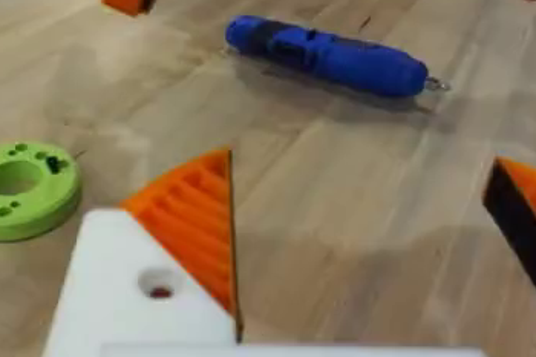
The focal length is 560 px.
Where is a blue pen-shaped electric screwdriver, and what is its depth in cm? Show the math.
Position in the image: (374, 68)
Opposite edges: (225, 34), (446, 85)
Size in the image = √((446 - 225)² + (85 - 34)²) = 227 px
Physical size ≈ 23.2 cm
Distance = focal length · physical size / size in the image = 560 · 23.2 / 227 = 57.2 cm
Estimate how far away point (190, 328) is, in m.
0.13
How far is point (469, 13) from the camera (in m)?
0.73
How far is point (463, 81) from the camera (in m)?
0.58
